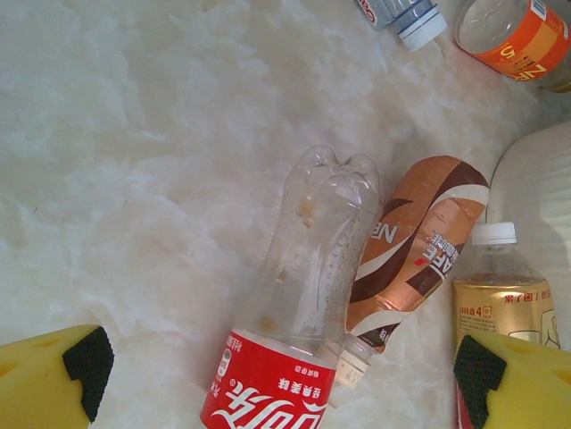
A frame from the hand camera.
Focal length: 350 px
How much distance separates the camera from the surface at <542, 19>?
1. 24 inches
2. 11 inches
2.
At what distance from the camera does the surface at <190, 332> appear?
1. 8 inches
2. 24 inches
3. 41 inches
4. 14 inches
1.
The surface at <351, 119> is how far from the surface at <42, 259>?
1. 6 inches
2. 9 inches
2.
